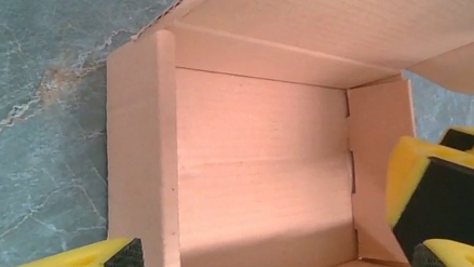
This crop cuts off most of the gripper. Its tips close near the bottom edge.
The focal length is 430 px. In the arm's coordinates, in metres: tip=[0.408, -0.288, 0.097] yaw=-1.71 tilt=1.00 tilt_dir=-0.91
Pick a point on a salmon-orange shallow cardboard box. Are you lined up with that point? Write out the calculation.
Salmon-orange shallow cardboard box: at (258, 167)
Where the gripper would land, going straight down: (180, 243)
Gap right in the image ≈ 0.069 m
Gap up in the image ≈ 0.025 m
Image right, in the arm's axes = (cos(yaw), sin(yaw)) = (cos(-1.71), sin(-1.71)) = (-0.139, -0.990)
Image up, in the arm's axes = (-sin(yaw), cos(yaw)) = (0.990, -0.139)
Move = gap right · image right + gap up · image up = 0.069 · (-0.139, -0.990) + 0.025 · (0.990, -0.139) = (0.015, -0.072) m
Goal = tip + move = (0.408, -0.288) + (0.015, -0.072) = (0.423, -0.360) m
Distance to move = √(0.015² + (-0.072)²) = 0.074 m
Lined up (within 0.02 m)? 0.074 ≥ 0.02, so no
